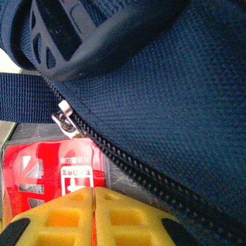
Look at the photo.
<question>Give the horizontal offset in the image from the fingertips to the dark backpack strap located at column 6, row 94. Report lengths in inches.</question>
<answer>left 1.7</answer>
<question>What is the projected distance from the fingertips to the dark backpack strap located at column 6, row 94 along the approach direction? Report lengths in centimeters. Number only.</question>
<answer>2.3</answer>
